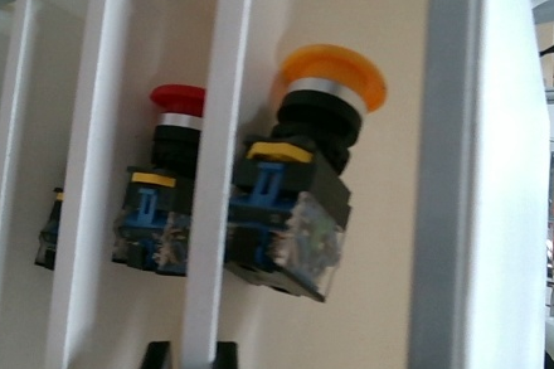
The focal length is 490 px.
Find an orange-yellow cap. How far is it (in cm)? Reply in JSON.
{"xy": [331, 62], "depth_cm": 16.8}
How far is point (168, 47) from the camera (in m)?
0.211
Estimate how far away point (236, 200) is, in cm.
15.1
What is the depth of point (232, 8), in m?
0.146
